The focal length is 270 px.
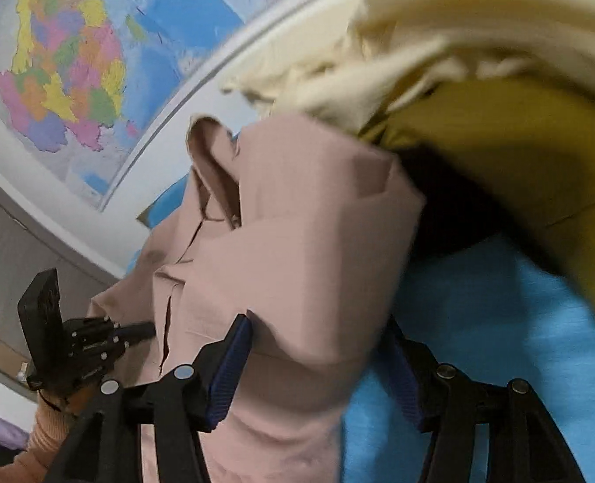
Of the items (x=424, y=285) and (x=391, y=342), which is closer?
(x=391, y=342)

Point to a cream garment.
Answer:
[420,48]

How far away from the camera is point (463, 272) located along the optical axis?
11.0 cm

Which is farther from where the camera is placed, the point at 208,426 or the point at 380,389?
the point at 380,389

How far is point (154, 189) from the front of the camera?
47.6 centimetres

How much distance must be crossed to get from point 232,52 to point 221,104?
0.072 m

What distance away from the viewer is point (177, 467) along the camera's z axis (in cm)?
3.9

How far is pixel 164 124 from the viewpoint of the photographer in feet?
1.048

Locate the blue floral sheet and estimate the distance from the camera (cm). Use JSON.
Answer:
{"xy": [486, 320], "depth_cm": 9.2}

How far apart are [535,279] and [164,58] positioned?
1.202ft

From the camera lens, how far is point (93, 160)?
44.5 cm

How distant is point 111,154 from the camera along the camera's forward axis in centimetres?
41.2

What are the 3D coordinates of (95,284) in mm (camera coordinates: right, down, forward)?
(-1042, 206, 1098)

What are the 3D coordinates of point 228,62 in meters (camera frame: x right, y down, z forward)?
(-0.071, -0.180, 0.224)

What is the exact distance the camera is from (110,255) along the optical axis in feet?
3.556

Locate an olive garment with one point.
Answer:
(529, 180)

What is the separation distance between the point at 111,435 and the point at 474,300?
142 millimetres

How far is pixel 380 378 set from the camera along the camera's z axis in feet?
0.359

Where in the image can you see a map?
(69, 79)

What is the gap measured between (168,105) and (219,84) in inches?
3.57

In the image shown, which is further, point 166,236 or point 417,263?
point 166,236
